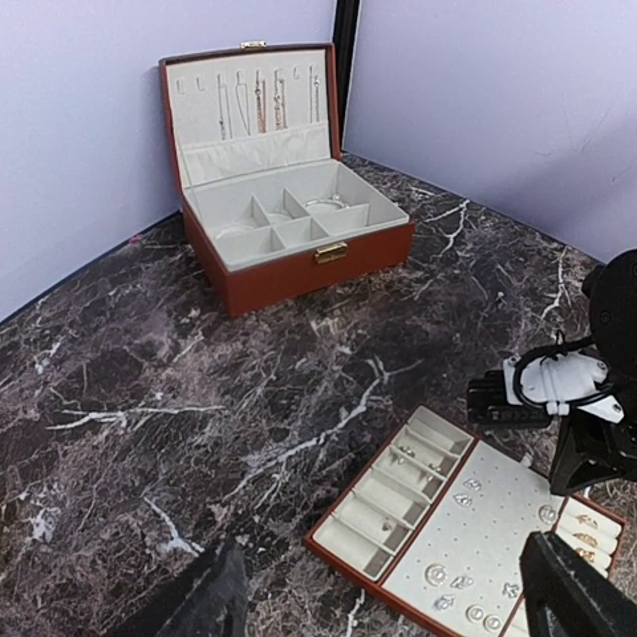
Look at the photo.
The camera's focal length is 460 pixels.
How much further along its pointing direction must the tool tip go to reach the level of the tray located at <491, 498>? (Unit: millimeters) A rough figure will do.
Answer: 179 millimetres
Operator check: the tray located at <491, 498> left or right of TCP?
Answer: right
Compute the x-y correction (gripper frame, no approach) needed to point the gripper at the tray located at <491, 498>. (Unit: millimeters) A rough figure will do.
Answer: 86 millimetres to the right and 169 millimetres down
